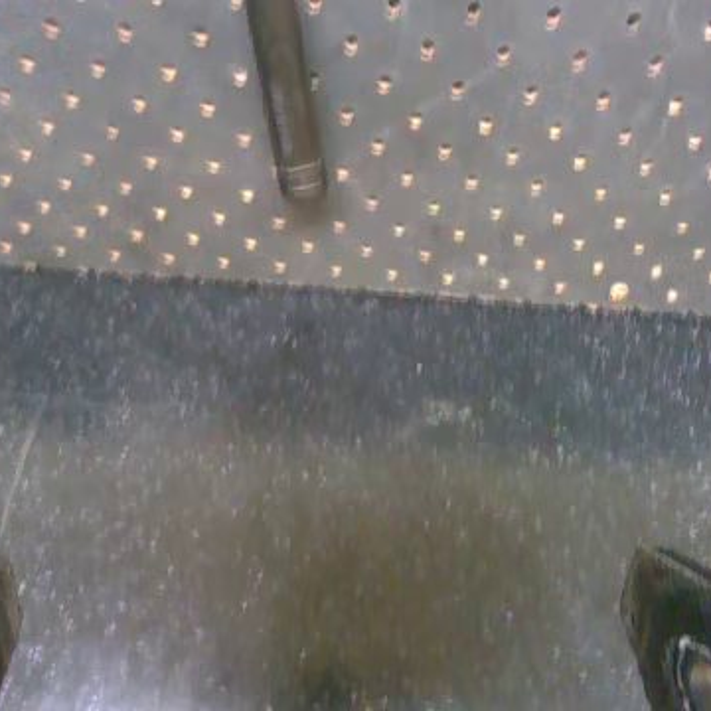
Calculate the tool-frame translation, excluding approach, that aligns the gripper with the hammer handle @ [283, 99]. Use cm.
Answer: 1.7 left, 4.7 up
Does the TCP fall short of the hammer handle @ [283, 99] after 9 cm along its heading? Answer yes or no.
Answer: Yes
